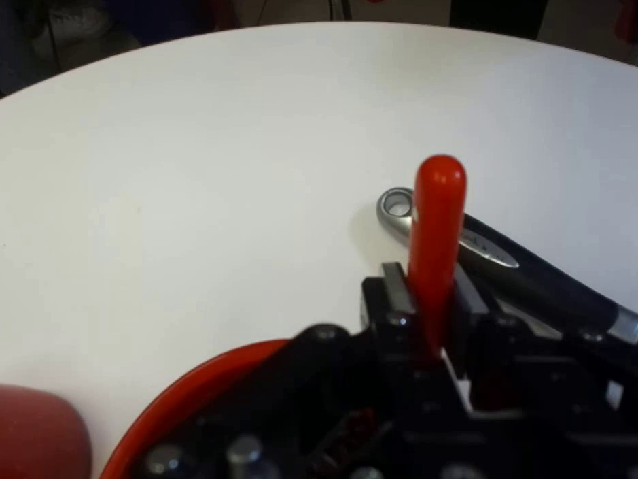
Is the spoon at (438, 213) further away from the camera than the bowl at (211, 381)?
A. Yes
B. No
B
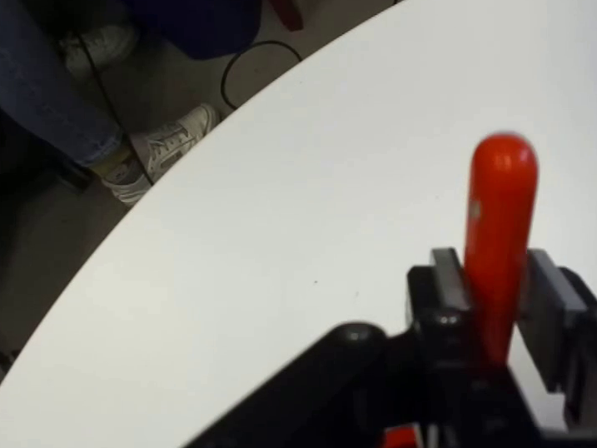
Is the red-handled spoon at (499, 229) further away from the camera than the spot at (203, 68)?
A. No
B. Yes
A
